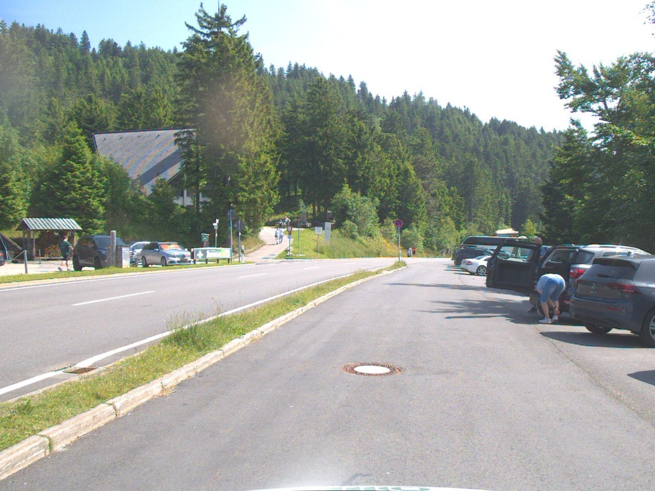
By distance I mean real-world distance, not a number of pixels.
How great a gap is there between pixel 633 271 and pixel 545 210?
152 ft

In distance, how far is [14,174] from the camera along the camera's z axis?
165ft

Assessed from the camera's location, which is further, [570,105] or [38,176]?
[38,176]

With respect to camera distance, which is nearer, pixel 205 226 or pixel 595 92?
pixel 595 92

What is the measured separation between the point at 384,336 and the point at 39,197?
164 feet

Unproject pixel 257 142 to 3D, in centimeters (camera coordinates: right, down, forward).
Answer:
(-651, -921, 6184)

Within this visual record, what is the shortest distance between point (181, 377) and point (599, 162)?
80.9ft

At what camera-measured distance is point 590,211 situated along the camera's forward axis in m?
25.7

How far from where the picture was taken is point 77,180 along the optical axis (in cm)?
5229

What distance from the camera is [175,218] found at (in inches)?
2359

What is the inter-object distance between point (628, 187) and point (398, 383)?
1561cm

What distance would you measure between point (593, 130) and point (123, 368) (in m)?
24.9

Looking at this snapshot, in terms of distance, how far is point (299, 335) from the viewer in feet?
35.7

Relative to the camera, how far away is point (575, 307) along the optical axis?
11634 mm

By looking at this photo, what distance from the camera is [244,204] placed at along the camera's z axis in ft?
198

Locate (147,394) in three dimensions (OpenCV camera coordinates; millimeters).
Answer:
(-1718, 1353, 6353)

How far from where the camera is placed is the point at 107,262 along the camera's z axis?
26.6 metres

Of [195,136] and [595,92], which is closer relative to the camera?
[595,92]

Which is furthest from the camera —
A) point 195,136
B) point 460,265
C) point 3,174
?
point 195,136

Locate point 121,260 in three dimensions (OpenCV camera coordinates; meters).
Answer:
(-8.22, 0.55, 26.59)

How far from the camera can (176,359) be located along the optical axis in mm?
7884

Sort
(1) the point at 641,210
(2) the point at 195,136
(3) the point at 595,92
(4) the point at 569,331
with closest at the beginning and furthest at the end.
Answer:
1. (4) the point at 569,331
2. (1) the point at 641,210
3. (3) the point at 595,92
4. (2) the point at 195,136

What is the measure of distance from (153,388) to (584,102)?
25.7 m
